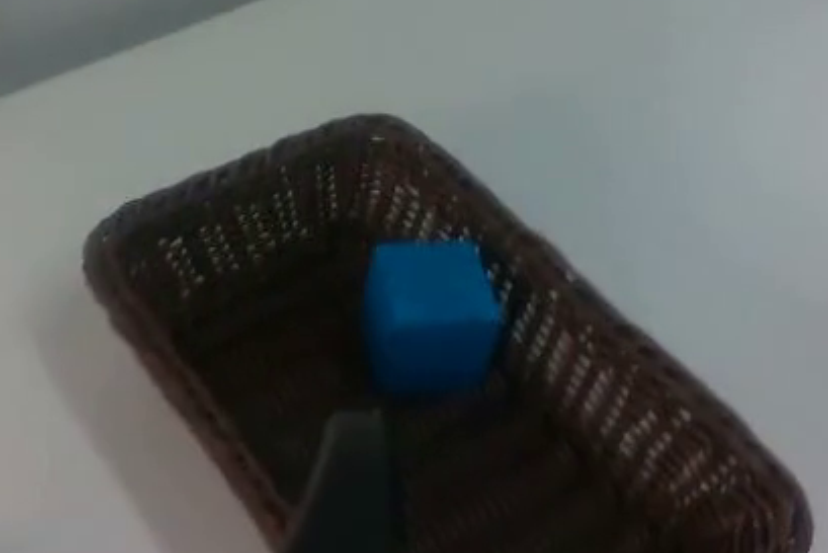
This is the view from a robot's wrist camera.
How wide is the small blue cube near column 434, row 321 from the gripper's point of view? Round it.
7 cm.
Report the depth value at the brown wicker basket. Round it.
55 cm.
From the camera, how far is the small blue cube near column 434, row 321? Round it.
55 cm.
